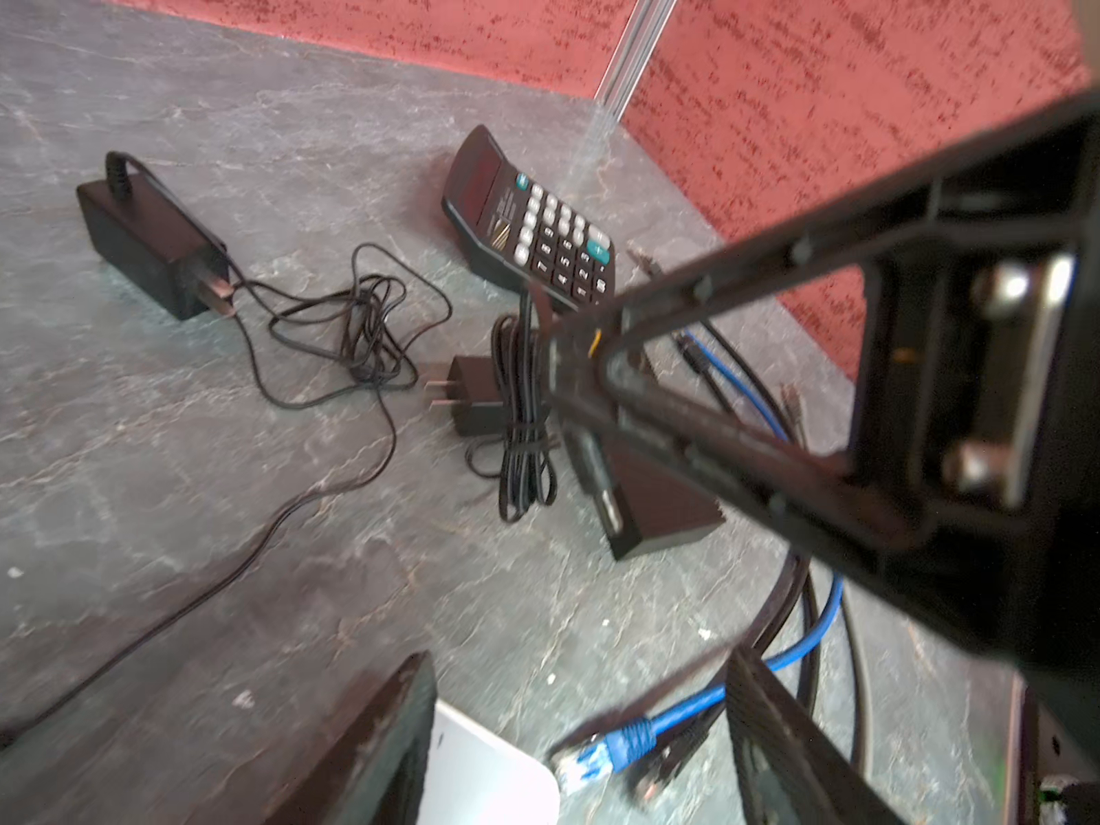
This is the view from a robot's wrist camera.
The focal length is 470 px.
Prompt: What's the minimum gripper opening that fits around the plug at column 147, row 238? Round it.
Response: 4 cm, roughly.

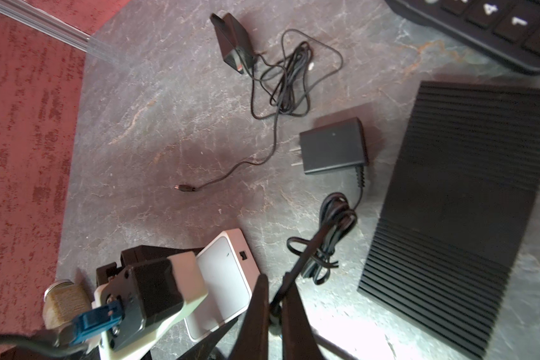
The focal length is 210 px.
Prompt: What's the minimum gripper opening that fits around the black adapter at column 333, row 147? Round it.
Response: 3 cm, roughly.

